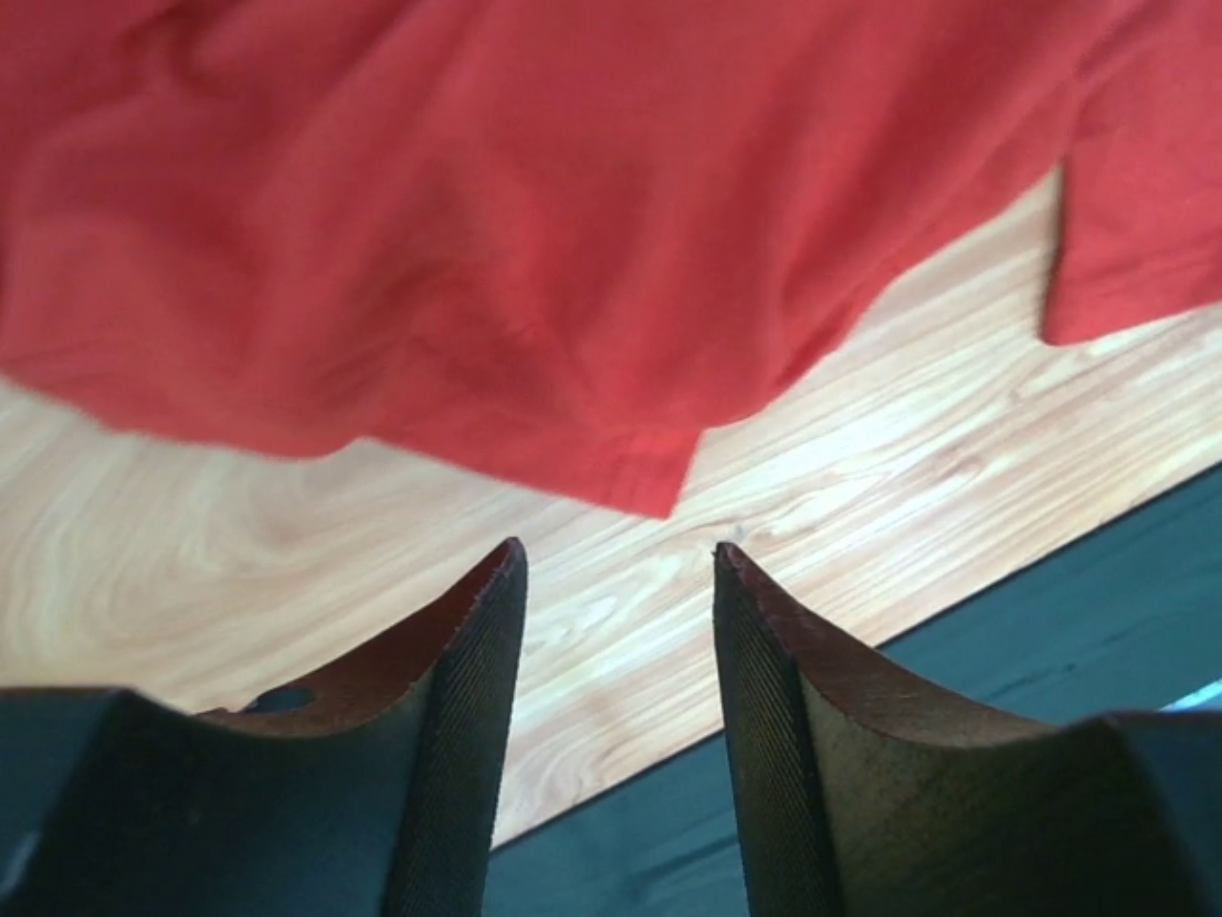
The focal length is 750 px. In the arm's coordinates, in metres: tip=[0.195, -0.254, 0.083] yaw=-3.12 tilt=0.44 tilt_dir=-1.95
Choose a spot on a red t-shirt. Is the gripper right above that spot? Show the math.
Red t-shirt: at (535, 213)
Where the gripper would land: (574, 423)
Error right in the picture ≈ -0.009 m
Error up in the picture ≈ 0.059 m
Picture right, in the arm's axes = (cos(yaw), sin(yaw)) = (cos(-3.12), sin(-3.12)) = (-1.000, -0.022)
Picture up, in the arm's axes = (-sin(yaw), cos(yaw)) = (0.022, -1.000)
Move = error right × picture right + error up × picture up = -0.009 × (-1.000, -0.022) + 0.059 × (0.022, -1.000) = (0.010, -0.059) m
Target = tip + move = (0.195, -0.254) + (0.010, -0.059) = (0.205, -0.313) m
Distance to move = √(0.010² + (-0.059)²) = 0.060 m
Lined up (within 0.02 m)? 0.060 ≥ 0.02, so no
